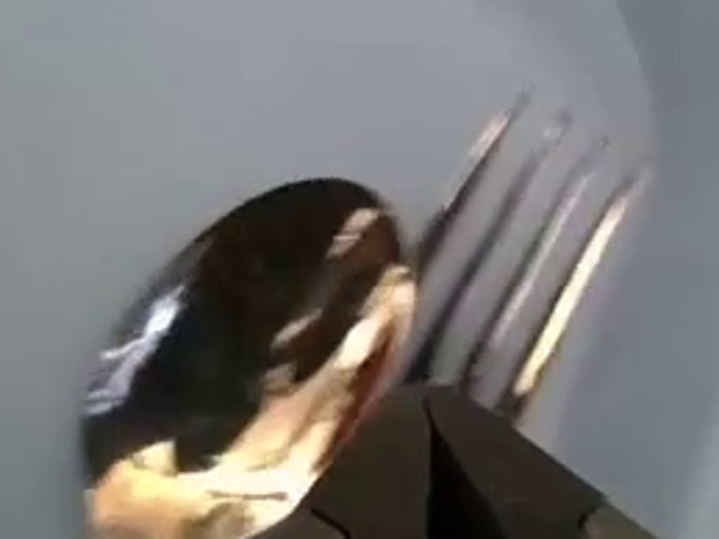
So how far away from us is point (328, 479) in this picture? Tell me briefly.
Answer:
Point (328, 479) lies at roughly 8.4 centimeters from the camera.
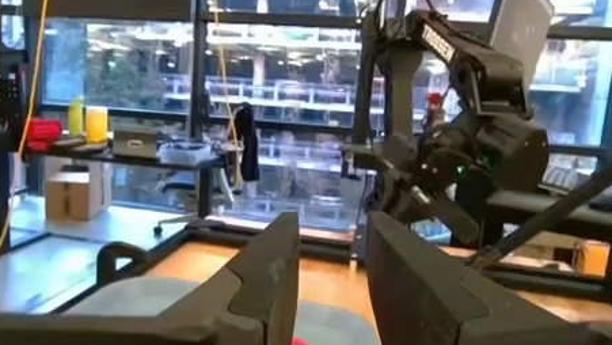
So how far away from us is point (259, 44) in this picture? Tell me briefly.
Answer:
Point (259, 44) lies at roughly 317.8 centimeters from the camera.
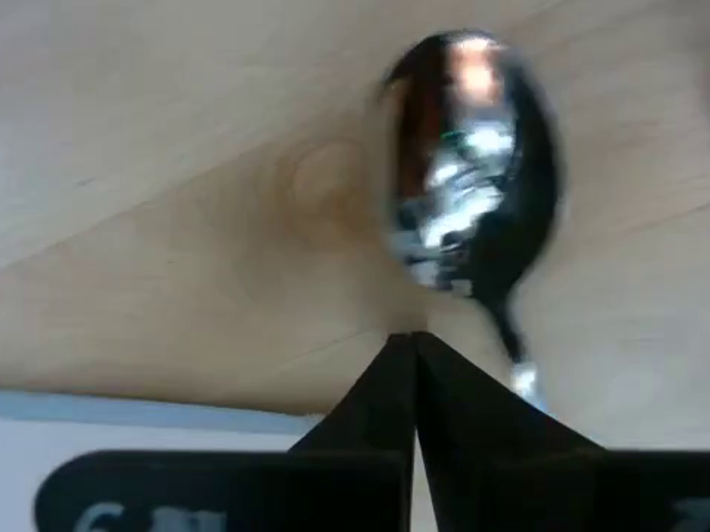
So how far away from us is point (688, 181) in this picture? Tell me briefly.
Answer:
Point (688, 181) lies at roughly 9.0 centimeters from the camera.
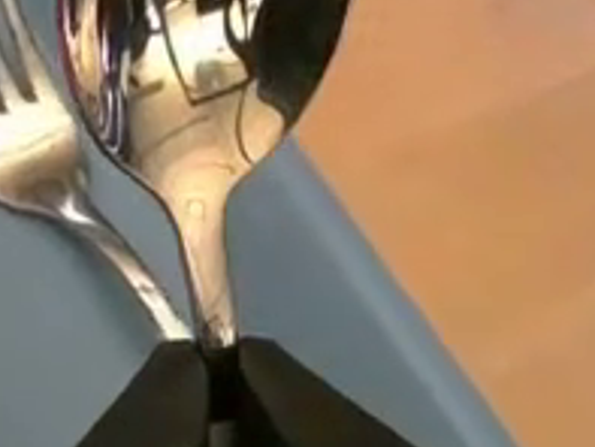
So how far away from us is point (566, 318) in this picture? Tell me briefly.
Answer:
Point (566, 318) lies at roughly 22.9 centimeters from the camera.
